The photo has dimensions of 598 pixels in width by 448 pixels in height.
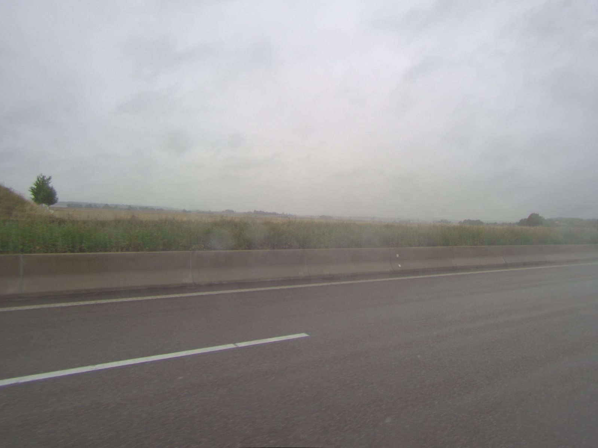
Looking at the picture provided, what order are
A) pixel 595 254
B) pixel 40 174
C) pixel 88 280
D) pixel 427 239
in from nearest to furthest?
1. pixel 88 280
2. pixel 595 254
3. pixel 427 239
4. pixel 40 174

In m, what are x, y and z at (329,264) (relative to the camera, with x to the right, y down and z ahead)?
(0.95, 1.23, 11.58)

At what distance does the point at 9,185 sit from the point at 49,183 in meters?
8.64

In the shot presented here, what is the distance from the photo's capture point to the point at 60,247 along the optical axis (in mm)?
8000

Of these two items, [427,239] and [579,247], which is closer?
[579,247]

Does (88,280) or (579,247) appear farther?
(579,247)

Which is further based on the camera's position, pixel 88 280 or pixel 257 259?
pixel 257 259

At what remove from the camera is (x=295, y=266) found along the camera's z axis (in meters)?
10.8

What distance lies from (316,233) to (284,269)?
217 centimetres

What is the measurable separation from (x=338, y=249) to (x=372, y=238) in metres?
2.01

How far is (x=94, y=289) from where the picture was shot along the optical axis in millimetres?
7940

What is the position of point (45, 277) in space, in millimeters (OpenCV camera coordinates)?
(-5340, 1080, 7534)

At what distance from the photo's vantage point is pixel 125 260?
841cm

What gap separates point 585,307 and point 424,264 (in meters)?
5.20

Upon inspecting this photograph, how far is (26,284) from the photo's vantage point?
7251 millimetres

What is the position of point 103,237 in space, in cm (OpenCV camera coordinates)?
(-460, 31, 848)

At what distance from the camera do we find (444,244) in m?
14.9

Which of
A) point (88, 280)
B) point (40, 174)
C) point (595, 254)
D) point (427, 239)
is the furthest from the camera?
point (40, 174)

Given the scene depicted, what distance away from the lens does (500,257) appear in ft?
54.7

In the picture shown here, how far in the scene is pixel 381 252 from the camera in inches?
504

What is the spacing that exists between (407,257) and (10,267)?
11.6 m

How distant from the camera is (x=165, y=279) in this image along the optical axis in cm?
872

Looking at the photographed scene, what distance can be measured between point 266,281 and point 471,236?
418 inches
